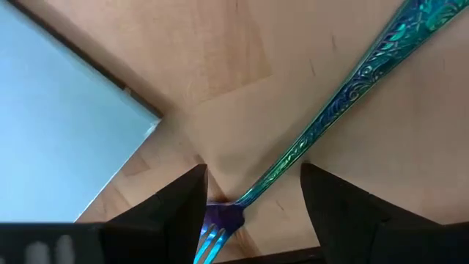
Q: displacement to the fork at x=421, y=15, fingertip origin, gripper axes
[A] 4.8 cm left; 6.5 cm up; 1.4 cm back
[B] 4.8 cm left; 6.5 cm down; 1.4 cm back
[C] 4.8 cm right; 6.5 cm down; 1.4 cm back
[D] 4.8 cm right; 6.5 cm up; 1.4 cm back
A: D
